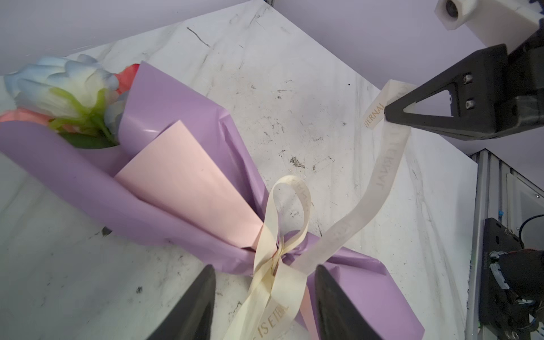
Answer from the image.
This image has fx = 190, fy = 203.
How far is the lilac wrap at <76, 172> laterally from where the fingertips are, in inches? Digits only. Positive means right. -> -5.8
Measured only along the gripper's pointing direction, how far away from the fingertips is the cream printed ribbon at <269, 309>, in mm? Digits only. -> 34
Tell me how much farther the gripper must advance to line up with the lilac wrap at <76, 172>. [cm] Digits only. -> 7.3
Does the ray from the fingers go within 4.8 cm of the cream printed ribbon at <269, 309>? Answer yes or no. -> No.
